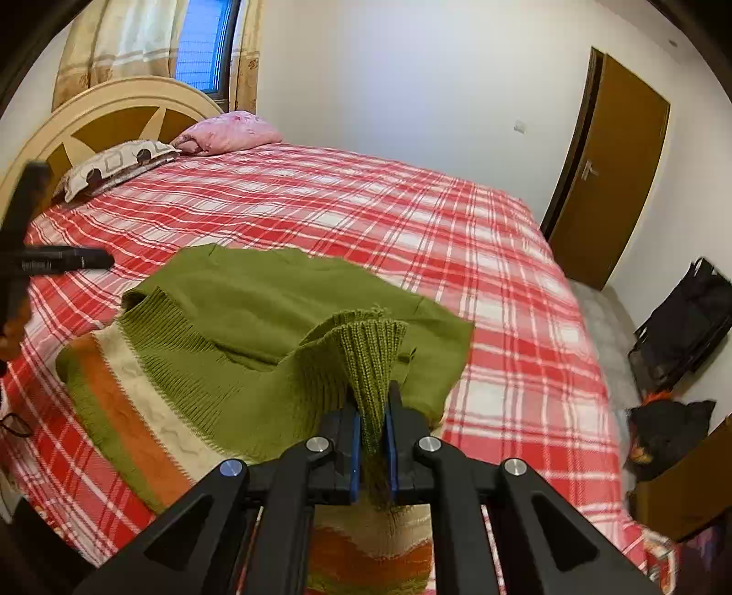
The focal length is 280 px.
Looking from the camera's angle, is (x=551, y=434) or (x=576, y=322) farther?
(x=576, y=322)

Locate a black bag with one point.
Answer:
[686,321]

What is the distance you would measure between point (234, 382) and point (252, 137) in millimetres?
1517

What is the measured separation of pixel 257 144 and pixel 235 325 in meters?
1.44

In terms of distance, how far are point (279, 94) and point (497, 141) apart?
1.82 m

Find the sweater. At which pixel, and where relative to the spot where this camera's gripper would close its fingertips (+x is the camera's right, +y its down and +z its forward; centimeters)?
[256, 321], offset (-12.5, -3.0, 16.6)

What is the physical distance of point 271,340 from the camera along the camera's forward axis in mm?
275

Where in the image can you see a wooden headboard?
(115, 115)

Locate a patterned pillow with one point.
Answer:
(115, 165)

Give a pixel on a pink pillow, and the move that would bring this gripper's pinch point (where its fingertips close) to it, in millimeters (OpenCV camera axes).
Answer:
(229,133), offset (-738, -999, 996)

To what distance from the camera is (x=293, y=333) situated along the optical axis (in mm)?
290

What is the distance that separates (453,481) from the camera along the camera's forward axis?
5.8 cm

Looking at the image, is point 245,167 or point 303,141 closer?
point 245,167

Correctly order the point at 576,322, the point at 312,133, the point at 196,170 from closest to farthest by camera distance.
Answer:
the point at 576,322 < the point at 196,170 < the point at 312,133

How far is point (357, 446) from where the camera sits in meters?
0.08

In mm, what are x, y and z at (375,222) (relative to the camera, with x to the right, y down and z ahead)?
(15, -198, 579)

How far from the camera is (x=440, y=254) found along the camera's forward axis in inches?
20.09

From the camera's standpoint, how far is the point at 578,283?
201.0 cm

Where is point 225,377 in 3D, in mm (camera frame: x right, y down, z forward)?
(-135, 58, 236)

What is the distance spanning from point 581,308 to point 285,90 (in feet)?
9.72

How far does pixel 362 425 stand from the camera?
89 mm

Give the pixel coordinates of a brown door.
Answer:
(609, 174)

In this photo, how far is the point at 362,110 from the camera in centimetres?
179.4
